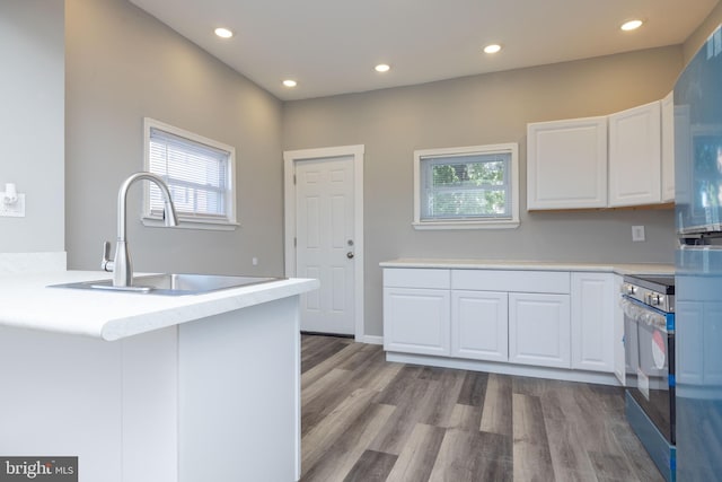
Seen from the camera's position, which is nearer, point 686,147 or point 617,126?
point 686,147

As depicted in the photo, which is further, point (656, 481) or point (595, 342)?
point (595, 342)

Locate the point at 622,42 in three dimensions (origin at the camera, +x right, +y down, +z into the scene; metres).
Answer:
(2.19, -1.67, 3.06)

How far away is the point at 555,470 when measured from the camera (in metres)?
1.78

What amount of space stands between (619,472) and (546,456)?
315 millimetres

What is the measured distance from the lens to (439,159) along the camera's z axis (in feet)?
12.7

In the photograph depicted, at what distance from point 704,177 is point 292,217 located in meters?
3.79

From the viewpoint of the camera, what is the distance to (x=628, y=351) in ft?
7.11

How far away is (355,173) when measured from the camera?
13.4ft

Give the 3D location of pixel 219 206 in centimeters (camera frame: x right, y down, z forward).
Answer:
(-135, -33, 347)

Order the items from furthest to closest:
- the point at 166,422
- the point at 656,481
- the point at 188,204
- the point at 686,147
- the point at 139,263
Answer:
the point at 188,204, the point at 139,263, the point at 656,481, the point at 686,147, the point at 166,422

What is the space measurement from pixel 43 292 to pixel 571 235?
372 cm

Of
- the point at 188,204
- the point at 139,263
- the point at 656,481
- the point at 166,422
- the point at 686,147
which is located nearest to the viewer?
the point at 166,422

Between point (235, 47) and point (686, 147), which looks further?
point (235, 47)

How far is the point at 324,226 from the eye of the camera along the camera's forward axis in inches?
169

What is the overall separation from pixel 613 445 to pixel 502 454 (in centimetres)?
64

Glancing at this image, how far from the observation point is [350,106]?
414 centimetres

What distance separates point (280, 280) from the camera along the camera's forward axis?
58.1 inches

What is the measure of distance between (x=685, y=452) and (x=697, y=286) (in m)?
0.58

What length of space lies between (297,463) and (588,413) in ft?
6.38

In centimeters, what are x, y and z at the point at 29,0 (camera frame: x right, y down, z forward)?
(-159, -115, 175)

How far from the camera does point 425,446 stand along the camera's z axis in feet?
6.52

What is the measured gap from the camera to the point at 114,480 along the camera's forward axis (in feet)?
3.34
